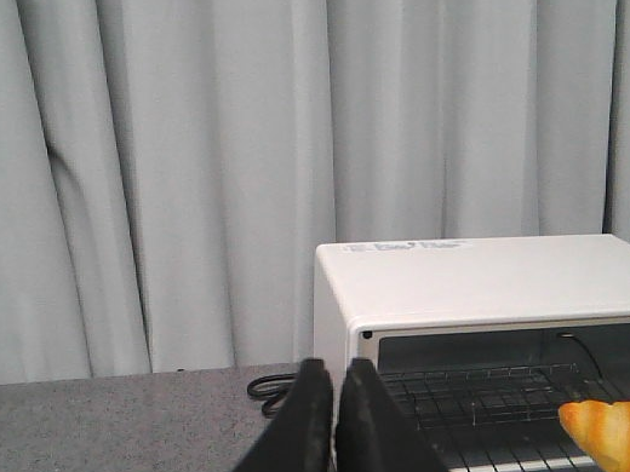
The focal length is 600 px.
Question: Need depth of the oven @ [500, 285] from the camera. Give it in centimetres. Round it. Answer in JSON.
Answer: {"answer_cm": 54}

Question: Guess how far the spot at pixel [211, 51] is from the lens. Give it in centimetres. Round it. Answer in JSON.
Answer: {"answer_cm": 69}

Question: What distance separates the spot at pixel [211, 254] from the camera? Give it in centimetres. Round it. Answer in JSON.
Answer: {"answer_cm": 75}

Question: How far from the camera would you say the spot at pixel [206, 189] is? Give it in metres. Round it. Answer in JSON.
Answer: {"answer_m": 0.72}

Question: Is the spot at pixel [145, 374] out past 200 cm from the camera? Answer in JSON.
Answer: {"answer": false}

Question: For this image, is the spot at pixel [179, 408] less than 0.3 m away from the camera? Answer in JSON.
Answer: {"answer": false}

